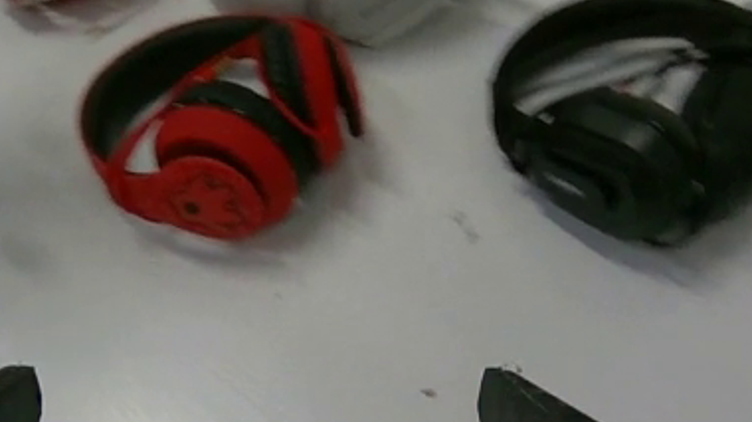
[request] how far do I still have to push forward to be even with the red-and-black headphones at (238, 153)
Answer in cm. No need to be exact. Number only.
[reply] 23
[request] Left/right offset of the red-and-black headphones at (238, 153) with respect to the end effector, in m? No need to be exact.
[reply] left by 0.02
